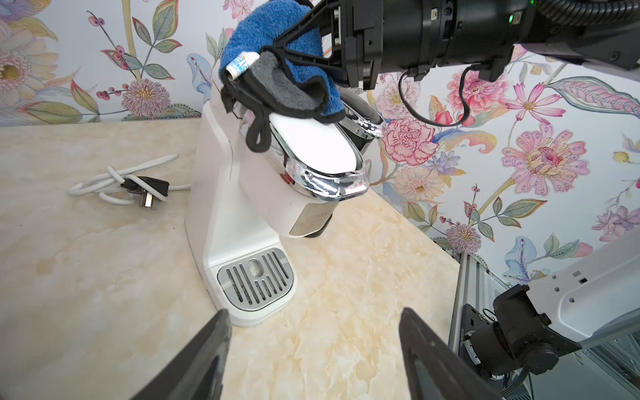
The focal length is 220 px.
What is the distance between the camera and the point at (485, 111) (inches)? Approximately 21.6 in
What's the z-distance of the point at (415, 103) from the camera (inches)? Approximately 24.9 in
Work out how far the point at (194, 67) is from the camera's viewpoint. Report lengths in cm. Approximately 51.7 cm
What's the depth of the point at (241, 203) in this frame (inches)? Approximately 10.2 in
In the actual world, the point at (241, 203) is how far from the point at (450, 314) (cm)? Approximately 46.2 cm
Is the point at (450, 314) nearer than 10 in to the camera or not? No
